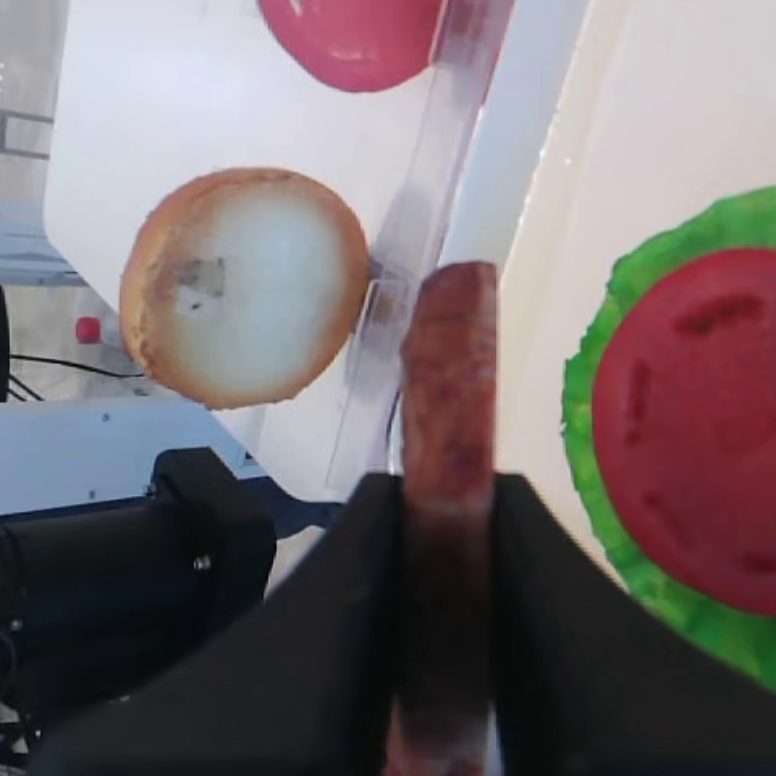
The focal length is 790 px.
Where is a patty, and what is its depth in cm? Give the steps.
Position in the image: (450, 364)
Opposite edges: (406, 517), (490, 521)
Size in pixels = √((490 - 406)² + (521 - 517)²) = 84 px
Physical size ≈ 1.1 cm
Distance = focal length · physical size / size in pixels = 790 · 1.1 / 84 = 10.3 cm
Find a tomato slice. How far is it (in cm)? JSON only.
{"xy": [755, 429], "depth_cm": 18.3}
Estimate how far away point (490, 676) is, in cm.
10.5
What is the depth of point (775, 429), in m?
0.18
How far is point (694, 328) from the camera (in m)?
0.20
